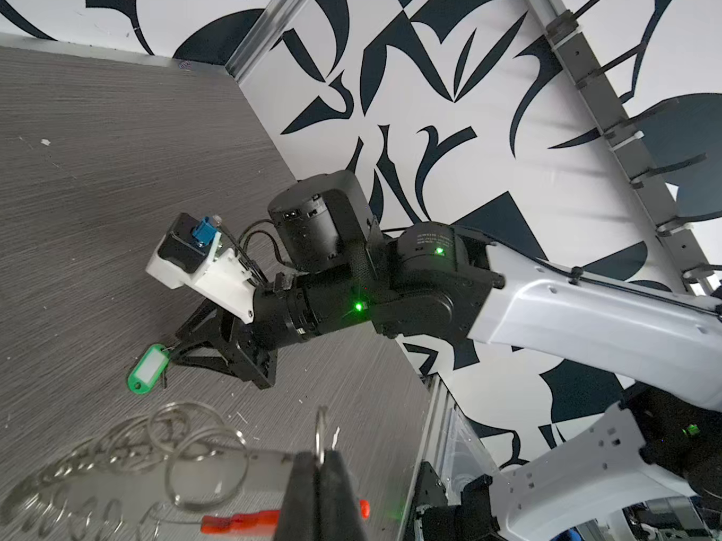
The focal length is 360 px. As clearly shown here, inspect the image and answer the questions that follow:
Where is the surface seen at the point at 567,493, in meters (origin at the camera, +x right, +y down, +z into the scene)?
(0.205, 0.211, 0.389)

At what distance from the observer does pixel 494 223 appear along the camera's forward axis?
2.182 feet

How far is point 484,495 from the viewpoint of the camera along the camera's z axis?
48.0 centimetres

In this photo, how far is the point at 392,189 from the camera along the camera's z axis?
0.70m

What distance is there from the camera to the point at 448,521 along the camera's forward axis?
0.50m

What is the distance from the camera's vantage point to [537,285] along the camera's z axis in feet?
0.84

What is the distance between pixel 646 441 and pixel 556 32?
483 millimetres

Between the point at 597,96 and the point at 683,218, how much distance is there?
0.652 ft

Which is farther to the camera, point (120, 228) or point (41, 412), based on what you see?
point (120, 228)

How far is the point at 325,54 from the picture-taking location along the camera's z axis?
0.65 m

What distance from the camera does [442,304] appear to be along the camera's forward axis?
0.25 metres

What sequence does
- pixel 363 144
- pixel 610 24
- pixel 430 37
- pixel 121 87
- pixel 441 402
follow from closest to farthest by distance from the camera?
1. pixel 121 87
2. pixel 610 24
3. pixel 430 37
4. pixel 363 144
5. pixel 441 402

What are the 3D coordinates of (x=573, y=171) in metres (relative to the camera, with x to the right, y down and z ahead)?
(0.326, -0.144, 0.604)

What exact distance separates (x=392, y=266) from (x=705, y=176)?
0.54 m

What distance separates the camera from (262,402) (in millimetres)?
403

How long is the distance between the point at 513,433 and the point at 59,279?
838 mm

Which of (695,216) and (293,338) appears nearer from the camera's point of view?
(293,338)

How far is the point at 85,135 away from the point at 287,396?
365 mm

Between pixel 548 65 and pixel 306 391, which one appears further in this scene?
pixel 548 65

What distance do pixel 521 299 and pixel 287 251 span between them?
16.6 centimetres

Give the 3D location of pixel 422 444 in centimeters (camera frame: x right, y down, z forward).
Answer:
(10.3, 28.3, 63.5)

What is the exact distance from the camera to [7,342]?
23.5 centimetres

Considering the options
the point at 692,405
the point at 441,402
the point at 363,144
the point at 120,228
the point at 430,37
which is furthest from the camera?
the point at 441,402
